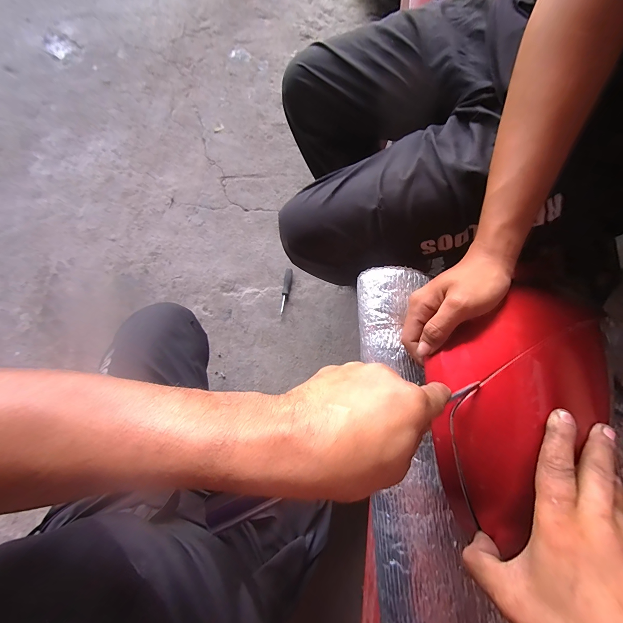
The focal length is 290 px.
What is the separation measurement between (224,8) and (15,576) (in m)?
1.83

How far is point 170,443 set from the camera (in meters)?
0.15

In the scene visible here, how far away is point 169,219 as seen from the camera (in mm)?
925

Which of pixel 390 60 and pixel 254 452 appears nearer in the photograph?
pixel 254 452

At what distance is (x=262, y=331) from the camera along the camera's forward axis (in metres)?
0.84

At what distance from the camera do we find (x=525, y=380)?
0.28 meters

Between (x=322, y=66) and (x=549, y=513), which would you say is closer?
(x=549, y=513)

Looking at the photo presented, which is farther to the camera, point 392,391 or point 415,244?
point 415,244

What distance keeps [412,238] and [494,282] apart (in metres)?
0.15

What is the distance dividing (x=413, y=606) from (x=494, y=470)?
148 mm

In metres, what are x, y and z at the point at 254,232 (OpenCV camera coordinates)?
(-0.184, -0.254, 0.929)

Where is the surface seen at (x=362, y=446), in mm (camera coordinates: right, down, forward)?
(28, 74, 159)

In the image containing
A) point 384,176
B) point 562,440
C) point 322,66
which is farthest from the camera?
point 322,66

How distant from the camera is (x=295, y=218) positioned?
1.392ft

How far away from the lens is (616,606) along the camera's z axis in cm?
17.0

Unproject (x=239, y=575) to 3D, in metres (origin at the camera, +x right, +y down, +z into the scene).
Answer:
(-0.086, 0.316, 0.348)

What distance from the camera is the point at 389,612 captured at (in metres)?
0.28

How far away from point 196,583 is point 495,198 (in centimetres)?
47.5

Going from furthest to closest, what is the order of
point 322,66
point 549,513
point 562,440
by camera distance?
point 322,66 > point 562,440 > point 549,513

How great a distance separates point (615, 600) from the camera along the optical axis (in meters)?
0.17

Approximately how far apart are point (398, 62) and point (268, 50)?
3.423ft

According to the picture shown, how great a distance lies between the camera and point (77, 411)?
0.15 metres

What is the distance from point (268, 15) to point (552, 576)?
5.843 ft
